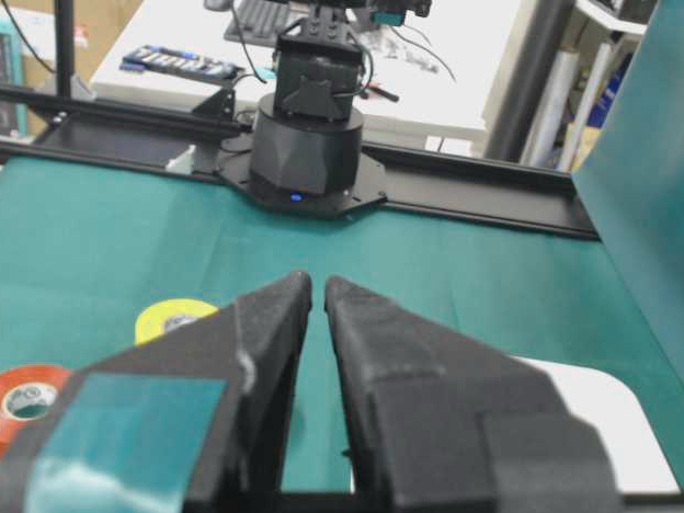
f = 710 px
does the orange-red roll seen at (25, 396) exceed 10 in in distance from the camera Yes
Does the camera see the yellow roll seen at (169, 318) from a shorter distance than point (42, 385)? No
I'd like to know the distance between the yellow roll seen at (169, 318) and point (430, 123). 27.2 in
Need depth of point (434, 337) from the camera. 4.2 in
Given 20 in, is point (467, 147) nearer the camera than that? No
How far from the camera would you say point (557, 486) is? 3.1 in
Camera-wise, point (468, 90) or point (378, 242), which is closer? Point (378, 242)
what is distance of point (430, 123) to the camera 45.1 in
